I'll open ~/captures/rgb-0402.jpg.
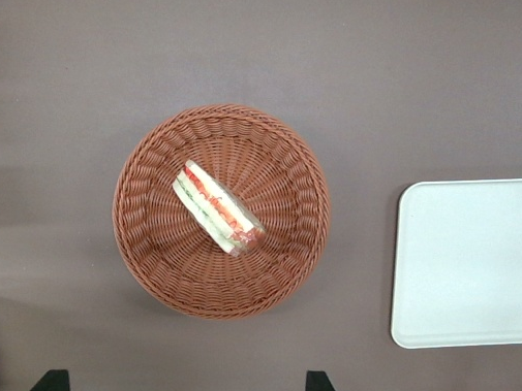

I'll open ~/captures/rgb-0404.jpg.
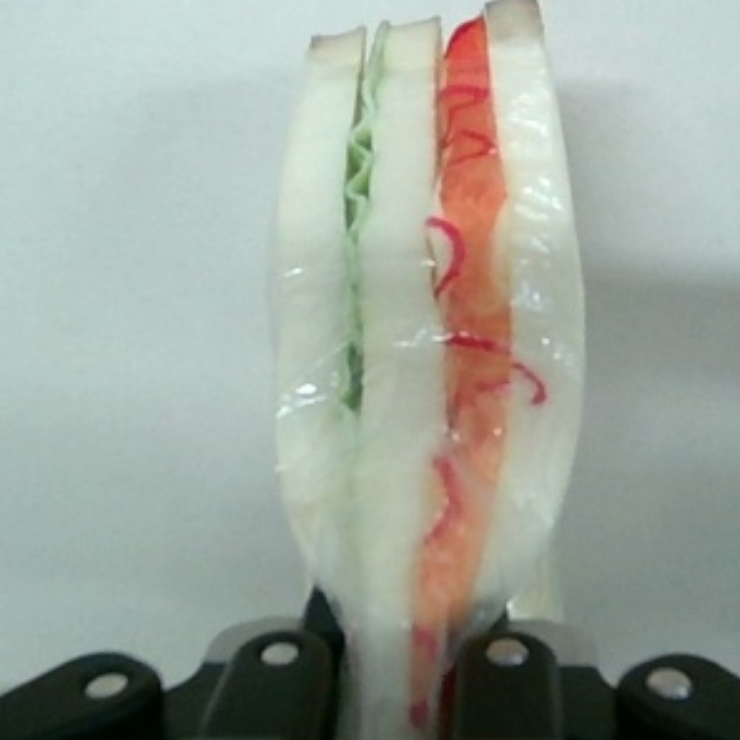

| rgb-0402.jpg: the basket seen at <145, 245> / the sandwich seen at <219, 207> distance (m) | 0.146 |
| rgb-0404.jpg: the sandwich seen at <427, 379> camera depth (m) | 0.135 |
